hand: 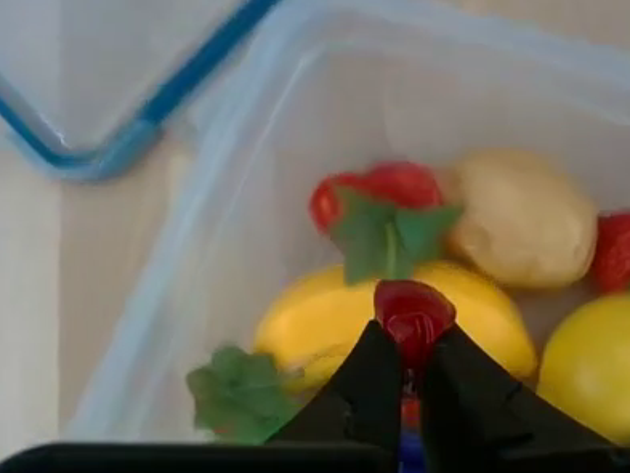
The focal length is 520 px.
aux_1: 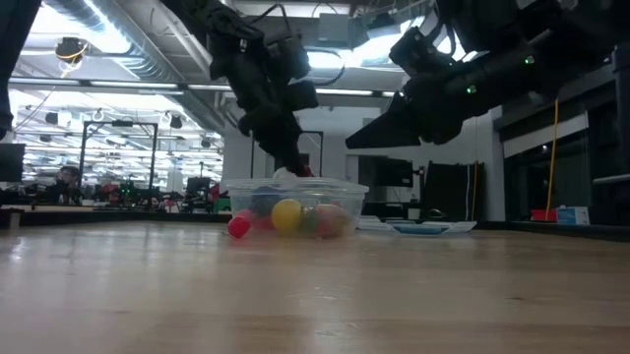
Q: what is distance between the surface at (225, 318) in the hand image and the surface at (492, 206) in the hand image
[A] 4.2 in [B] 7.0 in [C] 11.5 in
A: A
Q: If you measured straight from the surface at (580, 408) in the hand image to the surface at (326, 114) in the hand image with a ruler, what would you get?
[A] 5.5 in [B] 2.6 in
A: A
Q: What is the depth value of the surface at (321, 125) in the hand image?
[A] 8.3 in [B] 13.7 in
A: A
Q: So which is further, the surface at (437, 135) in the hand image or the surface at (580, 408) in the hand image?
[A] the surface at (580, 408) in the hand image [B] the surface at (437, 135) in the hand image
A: B
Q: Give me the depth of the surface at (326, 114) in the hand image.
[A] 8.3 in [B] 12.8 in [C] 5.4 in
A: A
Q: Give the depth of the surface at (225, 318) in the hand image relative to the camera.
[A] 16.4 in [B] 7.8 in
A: B
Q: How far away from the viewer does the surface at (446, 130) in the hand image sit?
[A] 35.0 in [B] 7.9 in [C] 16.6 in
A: B
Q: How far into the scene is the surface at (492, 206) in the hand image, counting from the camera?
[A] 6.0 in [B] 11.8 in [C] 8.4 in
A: A
